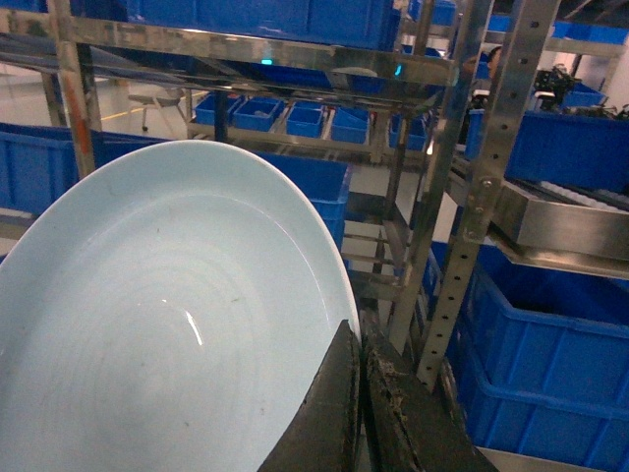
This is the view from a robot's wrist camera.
When point (572, 321) and point (84, 418) are compared by distance to the camera, the closer is point (84, 418).
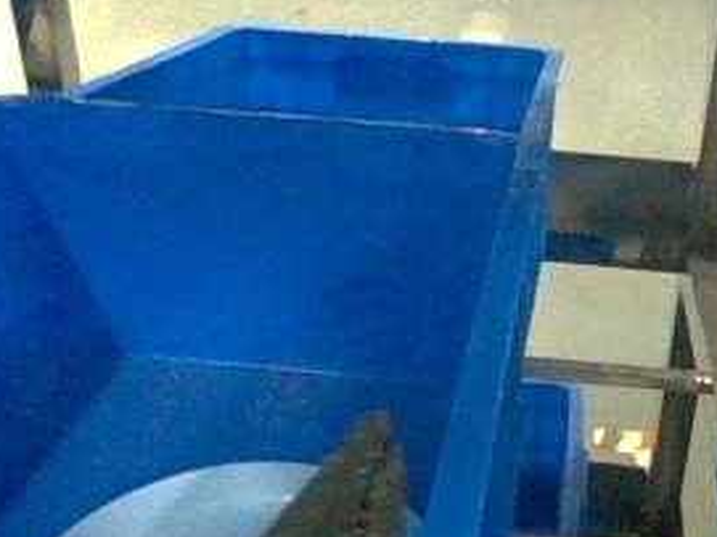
When point (268, 440) and point (236, 48) are compared by distance to the camera, the closer is point (268, 440).
